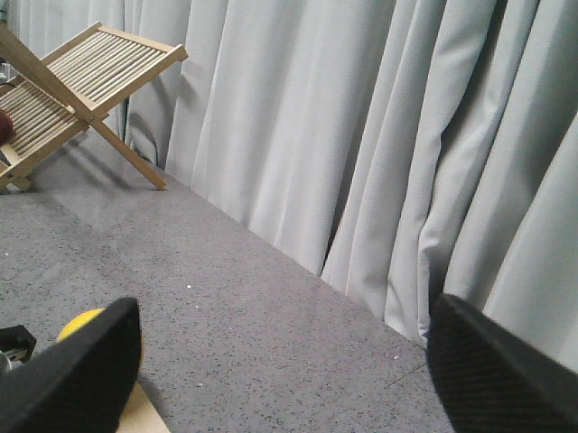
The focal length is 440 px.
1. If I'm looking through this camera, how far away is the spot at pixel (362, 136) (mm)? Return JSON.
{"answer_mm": 578}
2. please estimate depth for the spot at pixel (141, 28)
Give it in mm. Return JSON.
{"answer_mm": 934}
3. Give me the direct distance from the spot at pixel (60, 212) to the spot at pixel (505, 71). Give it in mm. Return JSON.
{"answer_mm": 634}
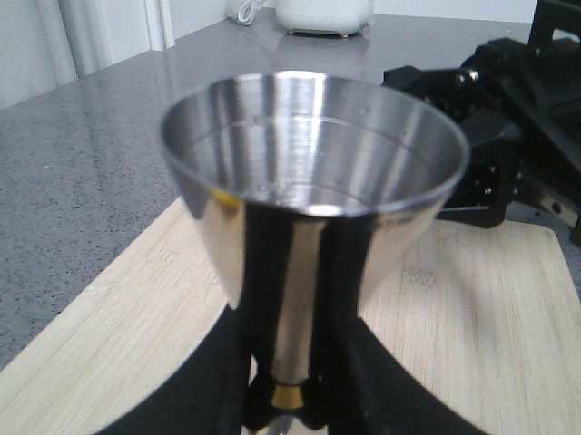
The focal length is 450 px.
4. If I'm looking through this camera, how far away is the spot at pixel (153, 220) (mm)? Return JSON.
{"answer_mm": 359}
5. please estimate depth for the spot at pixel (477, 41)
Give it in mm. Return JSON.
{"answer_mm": 991}
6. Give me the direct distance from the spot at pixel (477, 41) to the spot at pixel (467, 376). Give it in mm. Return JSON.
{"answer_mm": 945}
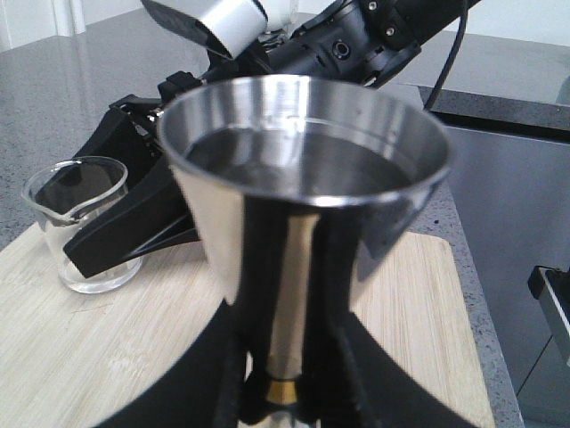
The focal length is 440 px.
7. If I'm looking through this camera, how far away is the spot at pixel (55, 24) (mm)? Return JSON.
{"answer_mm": 770}
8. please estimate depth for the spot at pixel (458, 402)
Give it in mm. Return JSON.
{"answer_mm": 207}
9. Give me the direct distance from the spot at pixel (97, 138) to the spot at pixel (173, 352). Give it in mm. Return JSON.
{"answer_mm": 128}
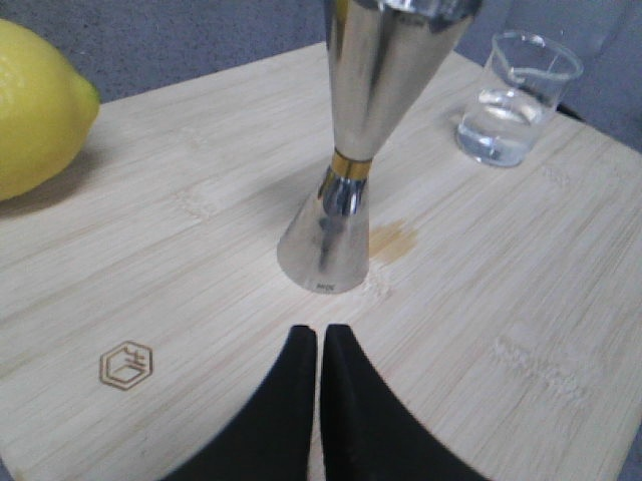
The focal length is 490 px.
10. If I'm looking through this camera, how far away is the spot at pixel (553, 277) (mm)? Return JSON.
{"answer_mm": 237}
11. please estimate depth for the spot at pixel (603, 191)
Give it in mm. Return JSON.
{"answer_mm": 299}
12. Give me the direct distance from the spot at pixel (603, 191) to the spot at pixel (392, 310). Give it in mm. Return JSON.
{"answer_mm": 178}
